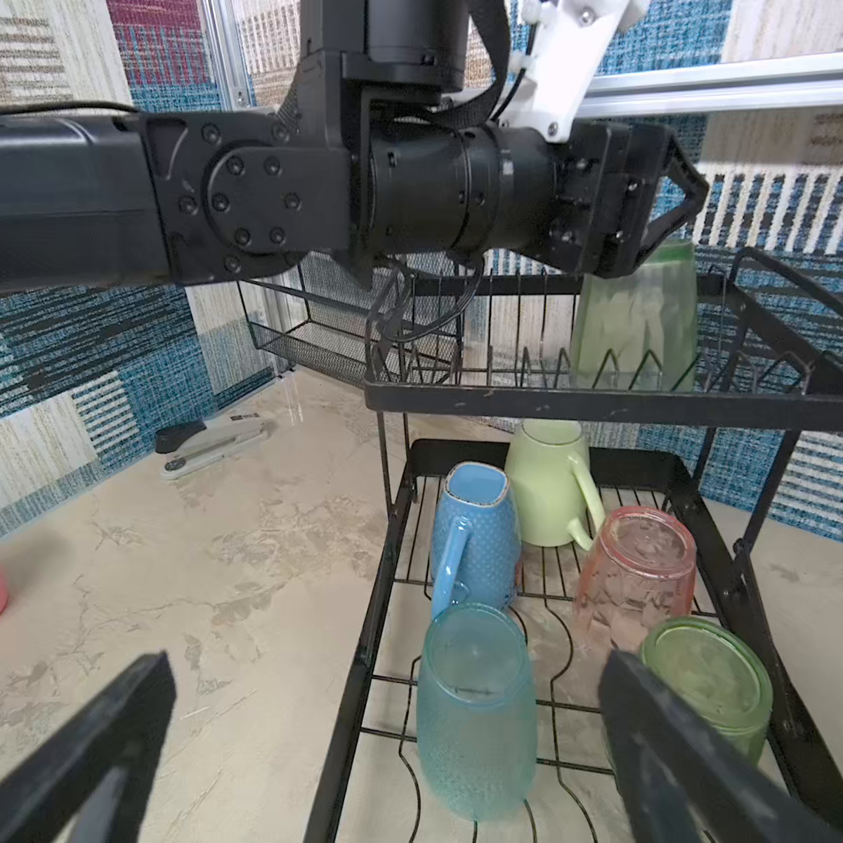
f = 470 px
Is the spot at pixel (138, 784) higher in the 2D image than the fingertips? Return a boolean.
false
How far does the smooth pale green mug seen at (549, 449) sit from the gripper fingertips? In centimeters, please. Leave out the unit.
37.3
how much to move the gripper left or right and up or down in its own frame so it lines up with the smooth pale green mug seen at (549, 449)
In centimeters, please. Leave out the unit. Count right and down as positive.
14.8, 13.1
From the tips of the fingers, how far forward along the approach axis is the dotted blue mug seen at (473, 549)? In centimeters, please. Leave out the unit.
23.5
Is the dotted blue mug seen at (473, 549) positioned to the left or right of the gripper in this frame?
right
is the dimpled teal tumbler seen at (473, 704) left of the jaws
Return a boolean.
false
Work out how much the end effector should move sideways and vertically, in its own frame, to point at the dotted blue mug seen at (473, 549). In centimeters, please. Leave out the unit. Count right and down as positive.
7.0, 17.1
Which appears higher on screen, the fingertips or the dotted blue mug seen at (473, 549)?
the dotted blue mug seen at (473, 549)
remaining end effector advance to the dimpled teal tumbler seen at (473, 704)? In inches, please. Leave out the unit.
3.9
